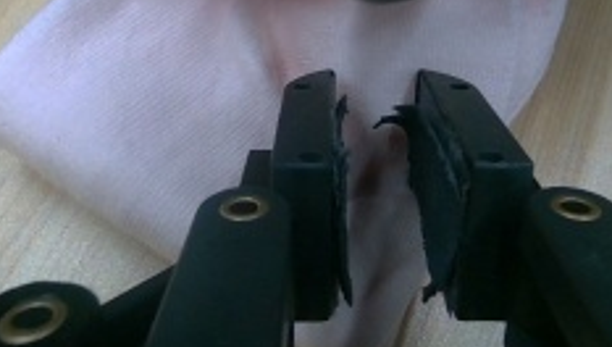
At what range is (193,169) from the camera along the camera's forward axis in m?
0.094

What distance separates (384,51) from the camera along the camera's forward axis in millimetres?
102

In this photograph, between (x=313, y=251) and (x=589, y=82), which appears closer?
(x=313, y=251)

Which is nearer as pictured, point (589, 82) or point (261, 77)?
point (261, 77)

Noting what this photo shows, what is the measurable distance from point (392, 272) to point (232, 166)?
3.1cm

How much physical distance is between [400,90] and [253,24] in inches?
1.15

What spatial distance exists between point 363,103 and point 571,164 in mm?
49

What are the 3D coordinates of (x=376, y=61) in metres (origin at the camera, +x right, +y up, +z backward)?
(0.013, 0.020, -0.101)

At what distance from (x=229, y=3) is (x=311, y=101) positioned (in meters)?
0.029

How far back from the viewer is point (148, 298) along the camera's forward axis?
0.067 metres

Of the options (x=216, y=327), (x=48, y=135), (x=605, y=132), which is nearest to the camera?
(x=216, y=327)

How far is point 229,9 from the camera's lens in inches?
4.05

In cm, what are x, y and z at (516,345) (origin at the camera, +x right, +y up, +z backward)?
(2.7, -2.2, -7.5)

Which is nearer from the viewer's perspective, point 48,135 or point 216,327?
point 216,327

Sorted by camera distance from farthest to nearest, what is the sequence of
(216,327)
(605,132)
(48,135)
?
(605,132) → (48,135) → (216,327)

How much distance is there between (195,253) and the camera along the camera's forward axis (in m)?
0.064

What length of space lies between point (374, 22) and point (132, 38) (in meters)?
0.043

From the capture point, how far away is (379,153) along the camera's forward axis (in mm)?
98

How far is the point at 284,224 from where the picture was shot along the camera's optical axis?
6.7 cm

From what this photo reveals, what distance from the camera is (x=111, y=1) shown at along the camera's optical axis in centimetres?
9.8

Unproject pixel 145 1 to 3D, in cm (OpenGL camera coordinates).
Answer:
(-2.8, 3.0, -10.0)

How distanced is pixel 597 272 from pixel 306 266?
0.035 meters

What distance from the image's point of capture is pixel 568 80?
124mm
